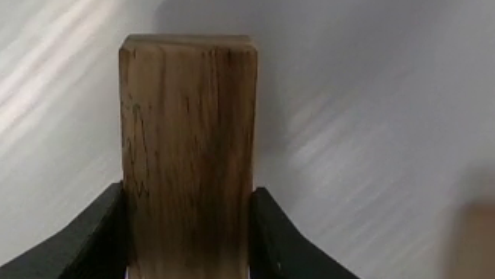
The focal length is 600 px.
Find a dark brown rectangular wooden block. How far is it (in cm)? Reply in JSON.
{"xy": [186, 84], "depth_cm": 12.7}
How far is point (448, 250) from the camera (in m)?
0.17
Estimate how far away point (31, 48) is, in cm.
15.5
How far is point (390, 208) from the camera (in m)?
0.17
